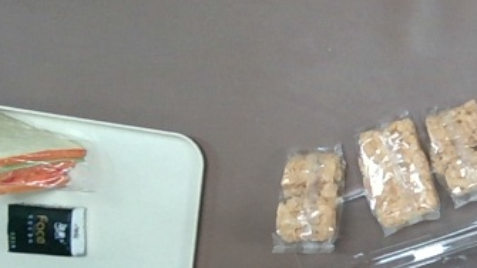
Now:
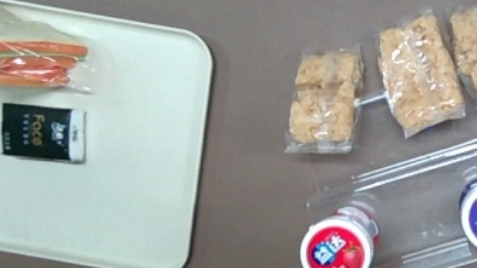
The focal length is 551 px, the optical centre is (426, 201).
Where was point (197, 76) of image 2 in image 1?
[189, 175]
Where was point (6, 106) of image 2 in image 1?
[11, 207]
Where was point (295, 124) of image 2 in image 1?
[281, 226]
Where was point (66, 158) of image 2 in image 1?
[68, 254]
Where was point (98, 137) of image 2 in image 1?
[98, 232]
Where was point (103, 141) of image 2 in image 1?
[102, 236]
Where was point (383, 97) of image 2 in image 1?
[364, 195]
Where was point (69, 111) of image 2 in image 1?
[70, 211]
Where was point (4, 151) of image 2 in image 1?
[10, 249]
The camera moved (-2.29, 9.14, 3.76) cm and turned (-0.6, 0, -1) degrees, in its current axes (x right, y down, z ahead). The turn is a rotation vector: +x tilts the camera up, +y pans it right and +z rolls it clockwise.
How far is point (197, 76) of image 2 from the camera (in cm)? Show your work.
Match in image 1: (189, 175)
Lens distortion: small
Corrected for the turn = (189, 175) rotated by (0.6, 0, 1) degrees = (189, 165)
Shift in y = 165 - 76 = 89 px
Pixels from centre = 165 - 201 = -36 px
Depth = (focal length * move down - pixels from centre * move ahead) / shift = (551 * 9.14 - (-36) * 3.76) / 89 = (5036.14 - (-135.36)) / 89 = 5171.5 / 89 = 58.1 cm
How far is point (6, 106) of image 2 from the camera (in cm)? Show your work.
Match in image 1: (11, 207)
Lens distortion: too large to triangulate
Depth by eye ≈ 55.8 cm
